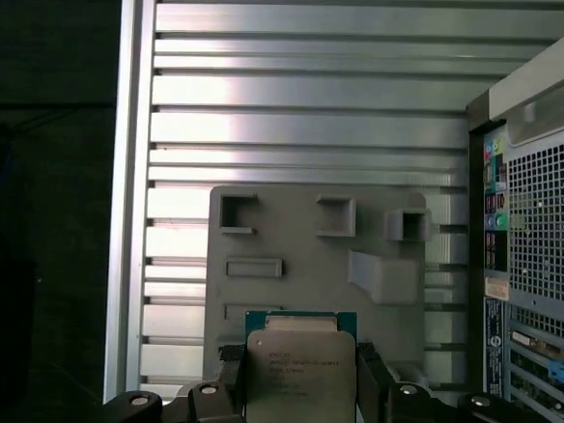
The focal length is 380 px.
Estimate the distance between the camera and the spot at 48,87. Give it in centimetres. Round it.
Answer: 127
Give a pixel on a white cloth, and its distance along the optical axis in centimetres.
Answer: Not in this picture
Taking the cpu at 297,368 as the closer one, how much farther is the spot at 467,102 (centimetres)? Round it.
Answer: 25
